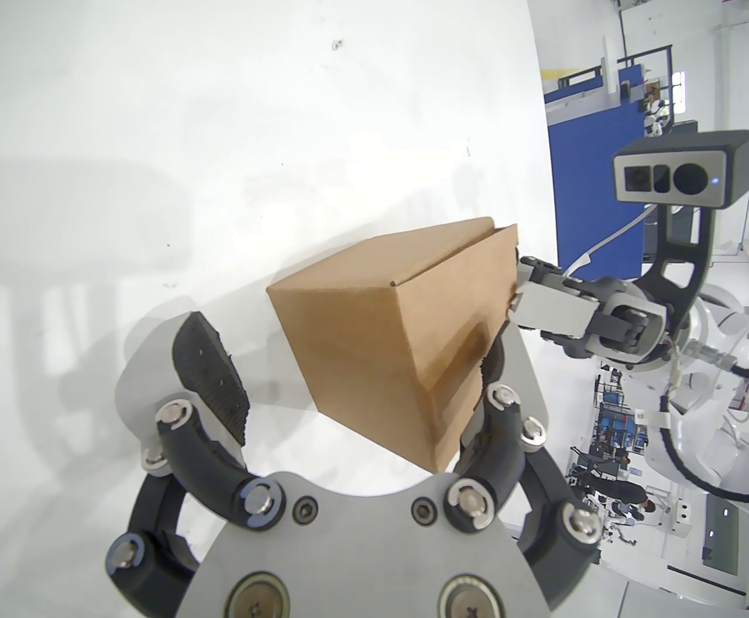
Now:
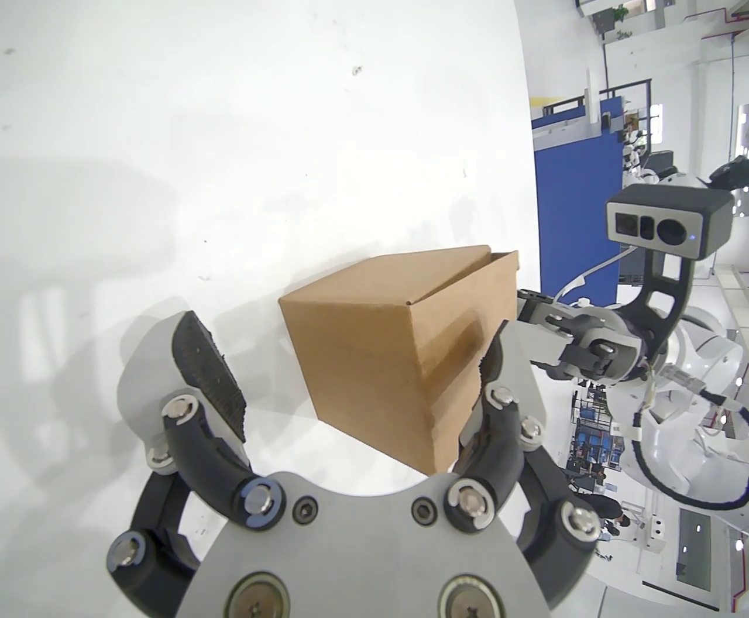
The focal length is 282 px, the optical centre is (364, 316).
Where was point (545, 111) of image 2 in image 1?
[560, 83]
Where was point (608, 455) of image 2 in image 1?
[632, 439]
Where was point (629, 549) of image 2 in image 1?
[654, 534]
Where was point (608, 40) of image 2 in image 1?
[624, 7]
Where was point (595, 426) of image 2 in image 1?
[619, 411]
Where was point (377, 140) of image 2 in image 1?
[370, 116]
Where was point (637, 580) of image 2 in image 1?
[662, 564]
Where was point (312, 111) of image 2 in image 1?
[296, 89]
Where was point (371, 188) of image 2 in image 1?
[366, 169]
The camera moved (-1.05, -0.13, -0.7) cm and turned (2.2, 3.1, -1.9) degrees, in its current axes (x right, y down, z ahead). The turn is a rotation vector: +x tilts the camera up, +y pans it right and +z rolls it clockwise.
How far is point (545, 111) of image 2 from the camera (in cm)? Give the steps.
Match in image 1: (560, 83)
Lens distortion: too large to triangulate
Estimated depth ≈ 289.6 cm
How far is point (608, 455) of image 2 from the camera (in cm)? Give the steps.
Match in image 1: (632, 439)
Lens distortion: too large to triangulate
Estimated depth ≈ 488.5 cm
